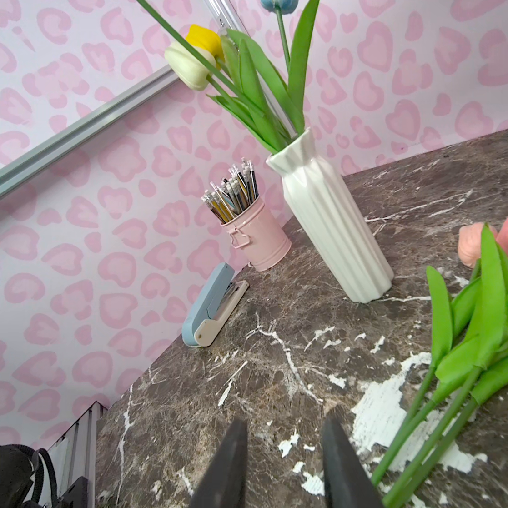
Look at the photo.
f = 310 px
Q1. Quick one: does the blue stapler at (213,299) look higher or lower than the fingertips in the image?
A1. Higher.

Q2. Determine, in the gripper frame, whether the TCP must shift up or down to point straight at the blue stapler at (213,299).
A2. Down.

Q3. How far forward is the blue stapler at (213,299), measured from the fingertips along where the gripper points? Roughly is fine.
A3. 38 centimetres.

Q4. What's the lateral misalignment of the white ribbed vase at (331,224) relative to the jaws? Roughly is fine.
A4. 5 centimetres to the right.

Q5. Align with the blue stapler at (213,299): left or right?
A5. Left.

